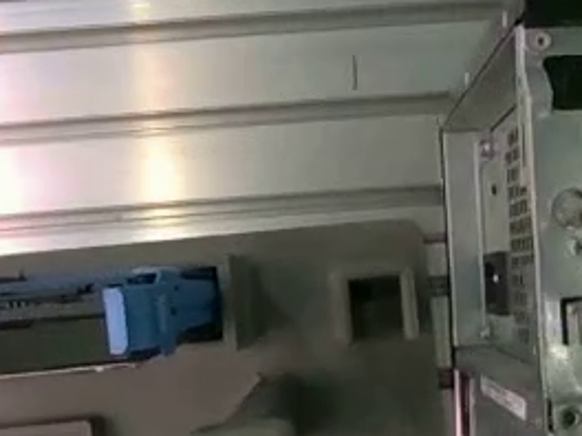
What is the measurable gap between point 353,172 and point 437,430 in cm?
11.6

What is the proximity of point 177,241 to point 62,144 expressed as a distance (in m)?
0.066

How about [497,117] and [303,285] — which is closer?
[497,117]

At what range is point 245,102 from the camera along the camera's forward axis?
385 millimetres

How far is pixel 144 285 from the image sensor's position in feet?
0.747

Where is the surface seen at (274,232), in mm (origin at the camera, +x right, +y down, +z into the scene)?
(-6, 6, 376)

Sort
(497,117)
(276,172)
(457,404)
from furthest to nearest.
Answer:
(276,172) → (457,404) → (497,117)

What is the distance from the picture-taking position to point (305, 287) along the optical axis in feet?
1.214

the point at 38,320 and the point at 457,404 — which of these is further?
the point at 457,404

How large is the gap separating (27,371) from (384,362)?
17.9cm

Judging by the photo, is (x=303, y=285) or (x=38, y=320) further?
(x=303, y=285)

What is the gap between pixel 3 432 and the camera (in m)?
0.363

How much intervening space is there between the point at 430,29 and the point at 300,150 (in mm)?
78

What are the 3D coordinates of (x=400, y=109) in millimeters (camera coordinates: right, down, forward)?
(48, -47, 380)

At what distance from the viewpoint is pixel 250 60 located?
386 mm

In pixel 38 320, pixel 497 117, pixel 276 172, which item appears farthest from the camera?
pixel 276 172

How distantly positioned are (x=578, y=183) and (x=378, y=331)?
0.166 m

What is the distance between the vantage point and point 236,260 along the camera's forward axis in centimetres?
35.2

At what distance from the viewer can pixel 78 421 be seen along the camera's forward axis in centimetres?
36.3

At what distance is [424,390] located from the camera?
36.6 centimetres

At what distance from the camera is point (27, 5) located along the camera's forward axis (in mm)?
393

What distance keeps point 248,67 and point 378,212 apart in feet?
0.279

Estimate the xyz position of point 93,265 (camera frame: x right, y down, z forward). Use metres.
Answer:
(-0.083, 0.020, 0.377)
